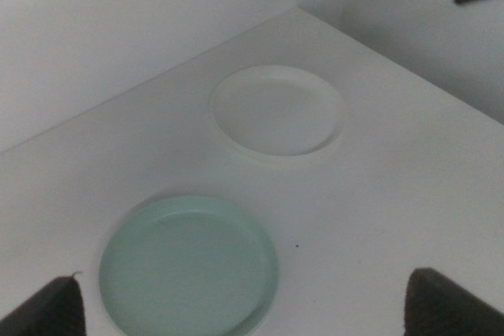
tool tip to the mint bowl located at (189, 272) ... 44.9 centimetres
